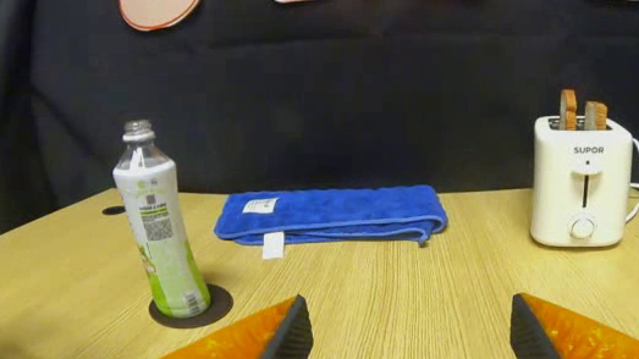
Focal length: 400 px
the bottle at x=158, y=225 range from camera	335 millimetres
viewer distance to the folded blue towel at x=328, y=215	584 millimetres
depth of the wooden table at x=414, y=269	451 millimetres
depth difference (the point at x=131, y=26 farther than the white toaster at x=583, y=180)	350 millimetres
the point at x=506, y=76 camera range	576 millimetres
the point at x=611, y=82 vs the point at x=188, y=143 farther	the point at x=188, y=143
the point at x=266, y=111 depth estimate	719 millimetres
